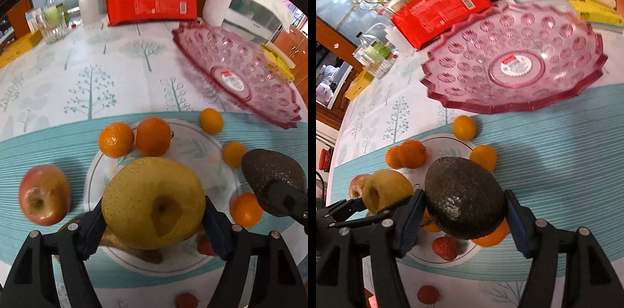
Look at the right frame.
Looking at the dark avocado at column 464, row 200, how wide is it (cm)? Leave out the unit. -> 5.2
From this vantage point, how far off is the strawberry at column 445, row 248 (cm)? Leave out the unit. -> 15.6
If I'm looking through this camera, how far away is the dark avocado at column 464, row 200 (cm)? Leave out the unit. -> 8.8
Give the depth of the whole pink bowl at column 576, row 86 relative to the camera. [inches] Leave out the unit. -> 4.1
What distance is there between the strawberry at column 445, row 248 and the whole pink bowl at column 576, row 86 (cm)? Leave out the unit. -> 21.5
